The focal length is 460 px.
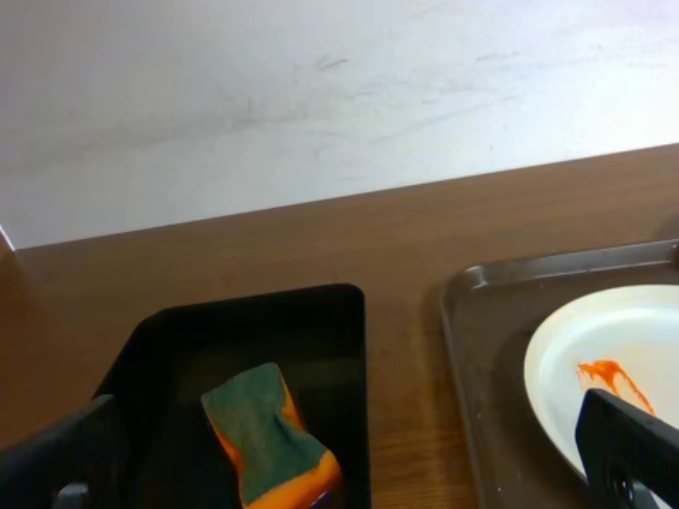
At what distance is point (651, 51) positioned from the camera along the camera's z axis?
52.3 cm

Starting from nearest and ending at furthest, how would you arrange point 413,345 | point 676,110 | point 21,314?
1. point 413,345
2. point 21,314
3. point 676,110

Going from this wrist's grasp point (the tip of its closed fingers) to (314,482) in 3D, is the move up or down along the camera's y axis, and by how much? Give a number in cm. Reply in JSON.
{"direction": "down", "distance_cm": 8.9}

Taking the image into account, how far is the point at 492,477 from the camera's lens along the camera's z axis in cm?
25.0

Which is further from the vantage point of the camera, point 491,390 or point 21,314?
point 21,314

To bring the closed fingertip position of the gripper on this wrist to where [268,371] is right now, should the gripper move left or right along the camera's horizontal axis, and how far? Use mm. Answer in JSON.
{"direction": "left", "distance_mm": 50}

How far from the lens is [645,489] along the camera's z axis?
0.236ft

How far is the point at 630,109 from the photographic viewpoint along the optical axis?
1.829 feet

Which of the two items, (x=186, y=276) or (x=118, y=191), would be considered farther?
(x=118, y=191)

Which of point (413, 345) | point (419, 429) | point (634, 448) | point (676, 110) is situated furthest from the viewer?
point (676, 110)

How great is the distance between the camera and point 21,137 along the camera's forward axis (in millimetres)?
601

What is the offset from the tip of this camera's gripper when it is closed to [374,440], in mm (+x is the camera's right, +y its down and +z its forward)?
(20, 83, 192)

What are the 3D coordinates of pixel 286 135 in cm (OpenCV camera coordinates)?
(-6.7, -15.2, 58.8)

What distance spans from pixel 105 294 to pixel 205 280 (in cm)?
12.0

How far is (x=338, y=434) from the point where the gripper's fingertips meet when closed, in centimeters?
21.4

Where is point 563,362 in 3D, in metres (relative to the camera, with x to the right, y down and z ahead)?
(0.150, 0.072, 0.301)

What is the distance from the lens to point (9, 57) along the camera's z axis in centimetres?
55.3

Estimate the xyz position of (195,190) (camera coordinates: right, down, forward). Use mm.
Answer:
(-195, -87, 630)

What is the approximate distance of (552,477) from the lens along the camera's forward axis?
0.793 feet

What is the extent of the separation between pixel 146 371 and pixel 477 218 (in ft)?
1.183

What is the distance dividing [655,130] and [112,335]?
0.676m

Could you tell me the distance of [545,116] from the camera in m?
0.566

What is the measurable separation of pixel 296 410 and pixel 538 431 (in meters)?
0.156

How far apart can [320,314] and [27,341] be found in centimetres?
31.3

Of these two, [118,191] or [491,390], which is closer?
[491,390]

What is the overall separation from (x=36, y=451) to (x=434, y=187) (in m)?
0.566

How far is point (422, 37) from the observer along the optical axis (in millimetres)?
525
